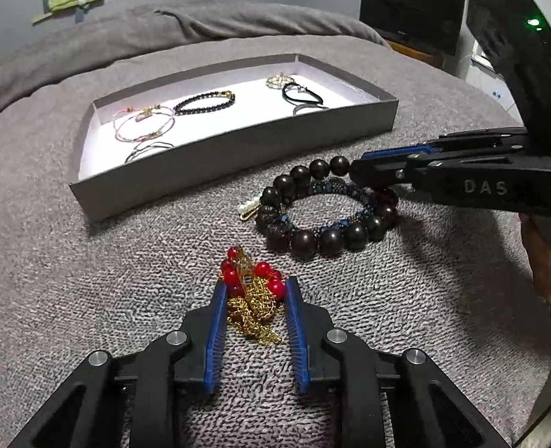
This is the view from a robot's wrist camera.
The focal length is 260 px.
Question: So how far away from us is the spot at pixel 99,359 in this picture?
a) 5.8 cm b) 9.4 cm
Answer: a

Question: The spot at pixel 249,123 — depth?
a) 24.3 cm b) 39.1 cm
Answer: a

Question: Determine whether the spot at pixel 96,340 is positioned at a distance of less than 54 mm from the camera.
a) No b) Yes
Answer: a

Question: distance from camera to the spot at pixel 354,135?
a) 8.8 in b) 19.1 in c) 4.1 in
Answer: a

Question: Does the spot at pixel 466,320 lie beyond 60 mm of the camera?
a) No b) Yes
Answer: b

